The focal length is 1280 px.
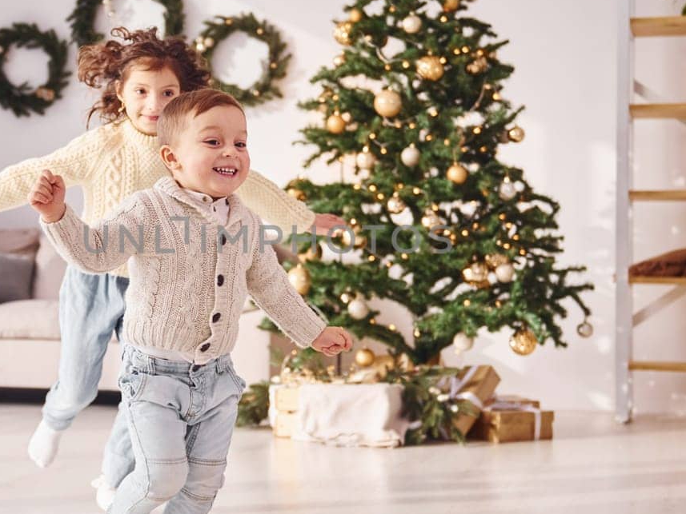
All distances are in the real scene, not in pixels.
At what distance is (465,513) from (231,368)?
100cm

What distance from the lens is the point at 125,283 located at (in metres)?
2.99

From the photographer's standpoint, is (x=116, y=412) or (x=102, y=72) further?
(x=116, y=412)

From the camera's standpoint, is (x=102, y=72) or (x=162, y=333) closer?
(x=162, y=333)

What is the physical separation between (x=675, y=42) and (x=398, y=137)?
1640 mm

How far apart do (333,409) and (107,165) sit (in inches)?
65.6

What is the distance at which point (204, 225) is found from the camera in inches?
89.9

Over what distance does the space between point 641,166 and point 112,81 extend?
310cm

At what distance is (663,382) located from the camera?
5445 millimetres

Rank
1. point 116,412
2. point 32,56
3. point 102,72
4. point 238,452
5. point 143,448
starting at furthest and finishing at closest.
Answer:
point 32,56, point 116,412, point 238,452, point 102,72, point 143,448

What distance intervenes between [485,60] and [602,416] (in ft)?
5.47

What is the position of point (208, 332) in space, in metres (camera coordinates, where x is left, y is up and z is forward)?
(0.24, -0.14, 2.29)

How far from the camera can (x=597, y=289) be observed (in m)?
5.51

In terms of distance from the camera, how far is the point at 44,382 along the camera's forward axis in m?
5.17

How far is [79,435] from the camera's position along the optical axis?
4.40m

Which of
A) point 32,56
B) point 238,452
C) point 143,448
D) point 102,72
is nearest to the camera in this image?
point 143,448

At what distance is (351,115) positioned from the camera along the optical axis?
14.7ft

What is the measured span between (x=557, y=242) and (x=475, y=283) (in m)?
1.25

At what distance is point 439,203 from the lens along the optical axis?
14.5 ft

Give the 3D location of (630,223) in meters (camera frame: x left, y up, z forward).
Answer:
(-1.11, 0.13, 5.01)

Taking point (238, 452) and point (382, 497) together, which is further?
point (238, 452)

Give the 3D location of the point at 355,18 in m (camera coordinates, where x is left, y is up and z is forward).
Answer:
(-0.04, 0.84, 4.48)

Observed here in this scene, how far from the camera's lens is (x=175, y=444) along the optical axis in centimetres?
224
